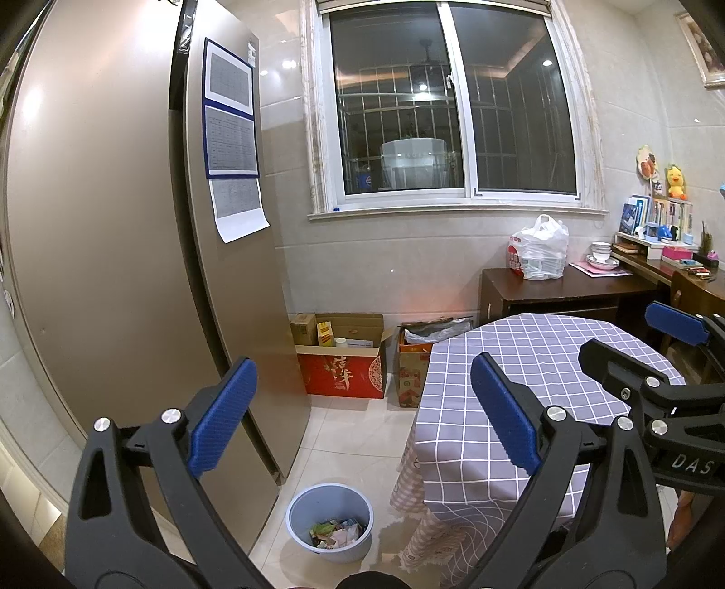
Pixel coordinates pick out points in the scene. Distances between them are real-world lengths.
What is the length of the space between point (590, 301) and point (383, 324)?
1.04 m

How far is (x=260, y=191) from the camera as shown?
0.90m

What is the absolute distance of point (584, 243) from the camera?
1.16 metres

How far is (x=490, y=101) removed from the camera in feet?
3.70

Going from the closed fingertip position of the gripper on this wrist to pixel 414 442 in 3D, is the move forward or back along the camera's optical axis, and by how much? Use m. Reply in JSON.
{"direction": "forward", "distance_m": 0.246}

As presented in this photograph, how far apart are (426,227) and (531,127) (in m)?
0.83

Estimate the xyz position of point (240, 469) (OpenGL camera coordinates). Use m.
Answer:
(-0.378, -0.582, -0.647)

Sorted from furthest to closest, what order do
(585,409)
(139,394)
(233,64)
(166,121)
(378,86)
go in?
(378,86) → (233,64) → (166,121) → (139,394) → (585,409)

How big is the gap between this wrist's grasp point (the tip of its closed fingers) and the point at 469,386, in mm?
394

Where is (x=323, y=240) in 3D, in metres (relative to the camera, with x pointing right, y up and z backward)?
(-0.207, 0.196, -1.399)

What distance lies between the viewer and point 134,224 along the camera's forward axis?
1.296 feet

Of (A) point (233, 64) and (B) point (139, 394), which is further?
(A) point (233, 64)

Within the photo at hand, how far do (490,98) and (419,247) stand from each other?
0.90 meters

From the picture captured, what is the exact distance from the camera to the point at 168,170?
0.47 meters

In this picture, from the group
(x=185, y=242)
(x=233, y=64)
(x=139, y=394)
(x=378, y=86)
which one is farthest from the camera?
(x=378, y=86)

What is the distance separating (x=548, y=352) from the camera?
0.49 m

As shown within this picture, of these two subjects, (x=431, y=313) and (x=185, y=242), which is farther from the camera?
(x=431, y=313)

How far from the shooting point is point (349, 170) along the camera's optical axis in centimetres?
143.2

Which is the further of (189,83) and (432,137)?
(432,137)

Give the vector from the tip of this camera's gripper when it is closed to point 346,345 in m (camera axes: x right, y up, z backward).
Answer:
(-0.097, -0.323, -1.358)

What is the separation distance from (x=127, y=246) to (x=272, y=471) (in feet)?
3.11

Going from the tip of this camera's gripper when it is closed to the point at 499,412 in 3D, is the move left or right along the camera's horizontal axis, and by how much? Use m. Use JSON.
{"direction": "right", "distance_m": 0.048}

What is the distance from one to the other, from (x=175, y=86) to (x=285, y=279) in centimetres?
116.5

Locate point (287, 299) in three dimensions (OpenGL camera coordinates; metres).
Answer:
(-0.435, -0.112, -1.545)

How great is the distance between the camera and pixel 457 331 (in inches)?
47.32

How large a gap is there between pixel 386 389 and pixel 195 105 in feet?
4.97

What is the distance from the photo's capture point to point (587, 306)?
853mm
